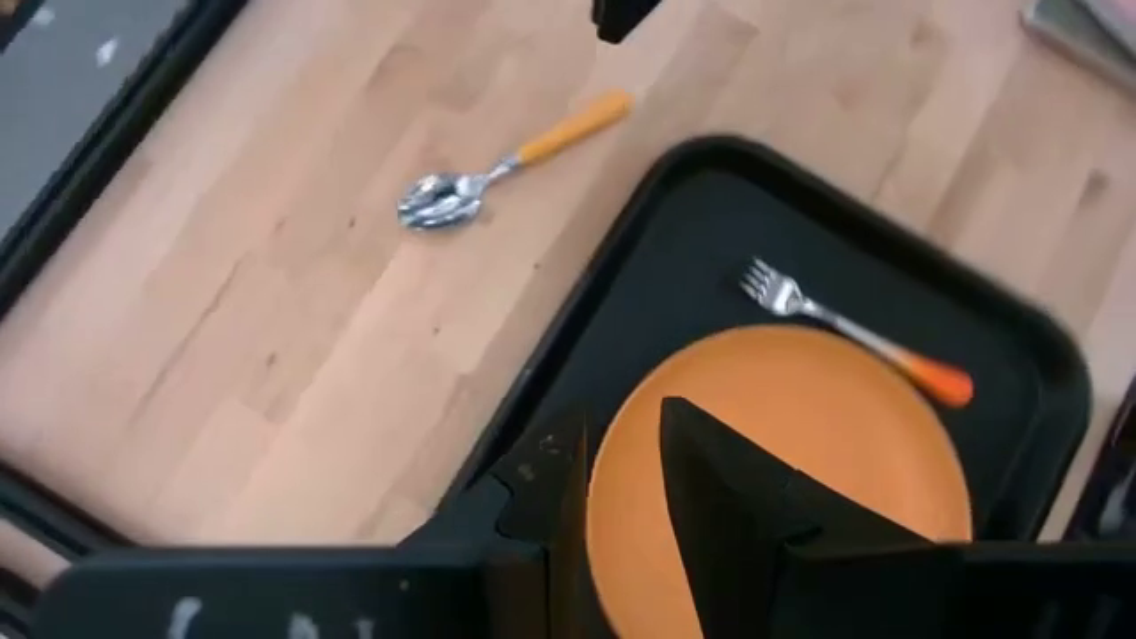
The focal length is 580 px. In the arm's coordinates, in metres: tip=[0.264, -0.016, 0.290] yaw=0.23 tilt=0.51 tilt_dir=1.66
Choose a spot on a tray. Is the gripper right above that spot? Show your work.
Tray: pixel (728, 203)
Spot straight below the gripper: (556, 417)
Gap right in the picture ≈ 0.127 m
Gap up in the picture ≈ 0.157 m
Picture right, in the arm's axes = (cos(yaw), sin(yaw)) = (cos(0.23), sin(0.23)) = (0.974, 0.228)
Picture up, in the arm's axes = (-sin(yaw), cos(yaw)) = (-0.228, 0.974)
Move = gap right · picture right + gap up · picture up = 0.127 · (0.974, 0.228) + 0.157 · (-0.228, 0.974) = (0.088, 0.182) m
Target = tip + move = (0.264, -0.016) + (0.088, 0.182) = (0.352, 0.166) m
Distance to move = √(0.088² + 0.182²) = 0.202 m
Lined up (within 0.02 m)? 0.202 ≥ 0.02, so no
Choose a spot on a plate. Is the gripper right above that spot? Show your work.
Plate: pixel (787, 382)
Spot straight below the gripper: (556, 417)
Gap right in the picture ≈ 0.161 m
Gap up in the picture ≈ 0.024 m
Picture right, in the arm's axes = (cos(yaw), sin(yaw)) = (cos(0.23), sin(0.23)) = (0.974, 0.228)
Picture up, in the arm's axes = (-sin(yaw), cos(yaw)) = (-0.228, 0.974)
Move = gap right · picture right + gap up · picture up = 0.161 · (0.974, 0.228) + 0.024 · (-0.228, 0.974) = (0.151, 0.060) m
Target = tip + move = (0.264, -0.016) + (0.151, 0.060) = (0.415, 0.044) m
Distance to move = √(0.151² + 0.060²) = 0.162 m
Lined up (within 0.02 m)? 0.162 ≥ 0.02, so no
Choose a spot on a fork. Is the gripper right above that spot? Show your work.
Fork: pixel (771, 286)
Spot straight below the gripper: (556, 417)
Gap right in the picture ≈ 0.156 m
Gap up in the picture ≈ 0.094 m
Picture right, in the arm's axes = (cos(yaw), sin(yaw)) = (cos(0.23), sin(0.23)) = (0.974, 0.228)
Picture up, in the arm's axes = (-sin(yaw), cos(yaw)) = (-0.228, 0.974)
Move = gap right · picture right + gap up · picture up = 0.156 · (0.974, 0.228) + 0.094 · (-0.228, 0.974) = (0.131, 0.127) m
Target = tip + move = (0.264, -0.016) + (0.131, 0.127) = (0.395, 0.111) m
Distance to move = √(0.131² + 0.127²) = 0.182 m
Lined up (within 0.02 m)? 0.182 ≥ 0.02, so no
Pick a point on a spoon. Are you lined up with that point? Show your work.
Spoon: pixel (439, 203)
Spot straight below the gripper: (556, 417)
Gap right in the picture ≈ -0.083 m
Gap up in the picture ≈ 0.148 m
Picture right, in the arm's axes = (cos(yaw), sin(yaw)) = (cos(0.23), sin(0.23)) = (0.974, 0.228)
Picture up, in the arm's axes = (-sin(yaw), cos(yaw)) = (-0.228, 0.974)
Move = gap right · picture right + gap up · picture up = -0.083 · (0.974, 0.228) + 0.148 · (-0.228, 0.974) = (-0.115, 0.125) m
Target = tip + move = (0.264, -0.016) + (-0.115, 0.125) = (0.149, 0.109) m
Distance to move = √((-0.115)² + 0.125²) = 0.170 m
Lined up (within 0.02 m)? 0.170 ≥ 0.02, so no
